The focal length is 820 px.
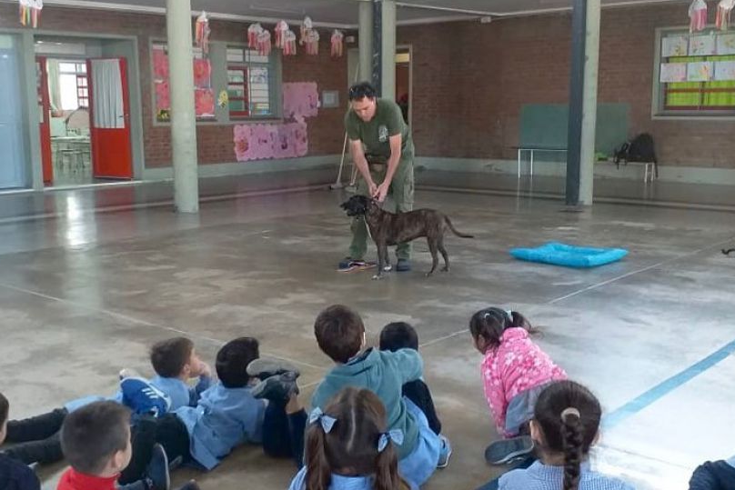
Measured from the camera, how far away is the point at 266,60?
17.1m

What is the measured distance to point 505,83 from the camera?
16.4 meters

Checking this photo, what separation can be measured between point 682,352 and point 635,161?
10297mm

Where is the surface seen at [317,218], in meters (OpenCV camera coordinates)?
(-0.60, -0.32, 10.00)

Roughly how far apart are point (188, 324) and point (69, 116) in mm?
15929

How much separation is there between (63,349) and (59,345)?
11 centimetres

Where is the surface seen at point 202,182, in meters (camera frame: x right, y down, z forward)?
(-2.97, -1.13, 14.77)

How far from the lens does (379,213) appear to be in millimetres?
6584

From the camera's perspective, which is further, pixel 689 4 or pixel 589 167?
pixel 689 4

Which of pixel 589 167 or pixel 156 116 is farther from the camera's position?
pixel 156 116

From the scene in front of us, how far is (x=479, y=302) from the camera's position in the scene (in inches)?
231

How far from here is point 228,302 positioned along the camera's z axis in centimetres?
584

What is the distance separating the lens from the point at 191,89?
34.4ft

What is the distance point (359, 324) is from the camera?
290 cm

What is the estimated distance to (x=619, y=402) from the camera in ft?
12.7

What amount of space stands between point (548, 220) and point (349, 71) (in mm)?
10128

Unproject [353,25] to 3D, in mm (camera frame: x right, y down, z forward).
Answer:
(-306, -4746, 17818)

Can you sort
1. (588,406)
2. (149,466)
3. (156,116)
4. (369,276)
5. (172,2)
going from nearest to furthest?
1. (588,406)
2. (149,466)
3. (369,276)
4. (172,2)
5. (156,116)

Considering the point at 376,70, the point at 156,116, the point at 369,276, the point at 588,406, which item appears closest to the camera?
the point at 588,406

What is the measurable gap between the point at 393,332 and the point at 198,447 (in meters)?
0.90

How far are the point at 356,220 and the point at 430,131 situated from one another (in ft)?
36.1

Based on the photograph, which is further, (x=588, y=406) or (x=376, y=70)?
(x=376, y=70)

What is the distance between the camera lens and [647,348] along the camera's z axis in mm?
4707
